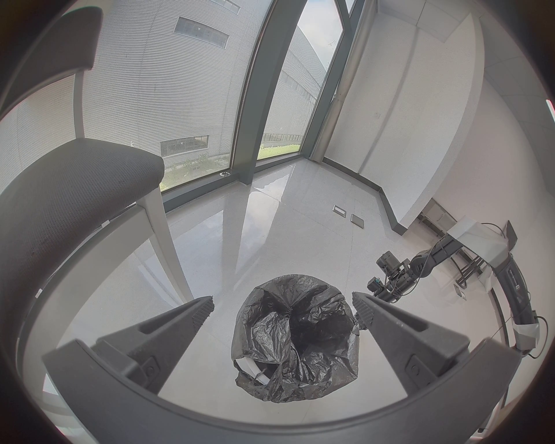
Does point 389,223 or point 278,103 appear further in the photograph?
point 389,223

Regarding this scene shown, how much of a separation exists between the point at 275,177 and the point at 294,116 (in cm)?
80.9

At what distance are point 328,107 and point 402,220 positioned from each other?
1699mm

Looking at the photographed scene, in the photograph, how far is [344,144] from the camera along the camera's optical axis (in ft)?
6.76

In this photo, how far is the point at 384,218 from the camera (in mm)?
1376

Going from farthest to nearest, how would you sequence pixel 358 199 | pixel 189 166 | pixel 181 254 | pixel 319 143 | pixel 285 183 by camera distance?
pixel 319 143 → pixel 358 199 → pixel 285 183 → pixel 189 166 → pixel 181 254

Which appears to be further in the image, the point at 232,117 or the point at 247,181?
the point at 247,181

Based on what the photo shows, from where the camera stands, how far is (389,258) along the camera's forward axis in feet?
1.18

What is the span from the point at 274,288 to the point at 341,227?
2.710 feet

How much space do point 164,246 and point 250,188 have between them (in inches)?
34.38

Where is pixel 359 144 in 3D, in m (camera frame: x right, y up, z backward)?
(1.266, 1.212, -1.952)

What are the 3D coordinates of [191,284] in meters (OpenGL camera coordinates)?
(-0.289, -0.208, -0.442)

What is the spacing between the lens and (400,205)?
1271 millimetres

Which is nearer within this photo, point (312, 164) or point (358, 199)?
point (358, 199)

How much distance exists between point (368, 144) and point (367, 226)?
158.6cm

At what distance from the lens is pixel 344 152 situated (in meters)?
2.12

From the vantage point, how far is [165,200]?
601 mm

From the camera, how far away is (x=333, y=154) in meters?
2.22

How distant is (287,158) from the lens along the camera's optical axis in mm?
1657

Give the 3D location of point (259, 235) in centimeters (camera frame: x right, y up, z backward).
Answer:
(-8.3, -5.9, -70.7)

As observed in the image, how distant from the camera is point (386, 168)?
1901 millimetres

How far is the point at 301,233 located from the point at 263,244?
0.24 metres

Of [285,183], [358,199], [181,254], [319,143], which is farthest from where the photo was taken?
[319,143]
